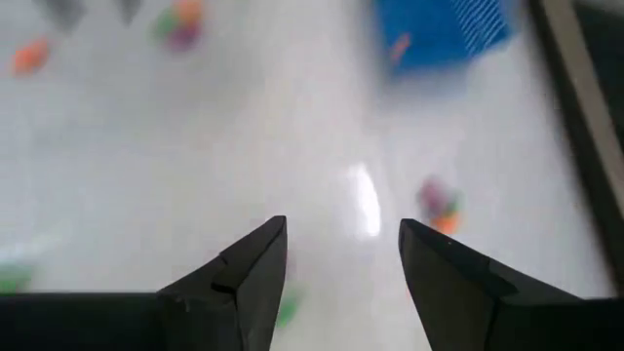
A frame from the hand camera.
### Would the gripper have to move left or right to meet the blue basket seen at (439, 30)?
right

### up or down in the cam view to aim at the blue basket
up

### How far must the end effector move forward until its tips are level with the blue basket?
25.0cm

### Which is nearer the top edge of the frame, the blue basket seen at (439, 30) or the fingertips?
the blue basket seen at (439, 30)

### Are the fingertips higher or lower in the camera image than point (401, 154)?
lower

